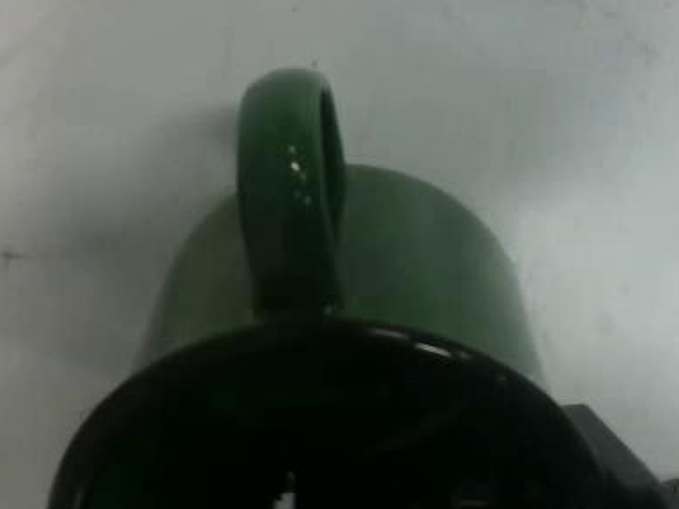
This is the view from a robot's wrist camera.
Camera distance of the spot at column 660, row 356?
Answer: Approx. 26.1 cm
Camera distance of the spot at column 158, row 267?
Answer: Approx. 26.0 cm
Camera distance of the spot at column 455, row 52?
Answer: Approx. 23.5 cm
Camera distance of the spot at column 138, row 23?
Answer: Approx. 23.7 cm
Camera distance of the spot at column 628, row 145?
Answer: Approx. 24.1 cm
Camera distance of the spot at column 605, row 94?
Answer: Approx. 23.7 cm
